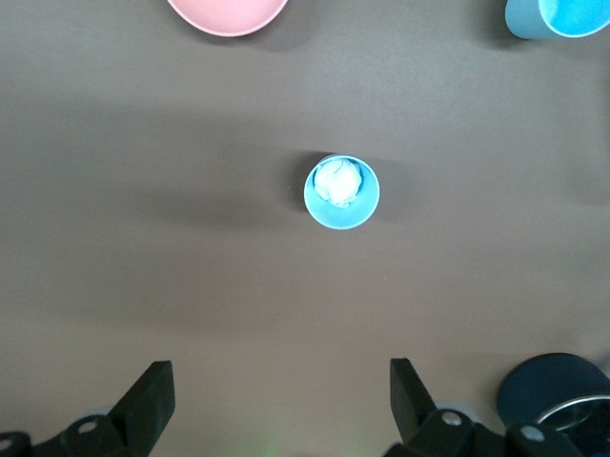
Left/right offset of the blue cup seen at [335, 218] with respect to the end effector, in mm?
Close to 46 millimetres right.
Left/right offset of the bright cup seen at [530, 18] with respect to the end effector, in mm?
Close to 220 millimetres right.
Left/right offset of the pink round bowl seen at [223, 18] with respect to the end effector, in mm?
Close to 72 millimetres left.
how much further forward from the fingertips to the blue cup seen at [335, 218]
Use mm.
Estimated 265 millimetres.
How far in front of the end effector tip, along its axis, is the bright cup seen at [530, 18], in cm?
Close to 20.3 centimetres.
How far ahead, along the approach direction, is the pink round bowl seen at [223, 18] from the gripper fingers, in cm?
It's 23.7 centimetres.
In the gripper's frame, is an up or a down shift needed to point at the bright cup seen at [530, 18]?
Go up.
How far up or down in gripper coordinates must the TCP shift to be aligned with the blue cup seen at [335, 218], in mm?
Go 43 millimetres up.
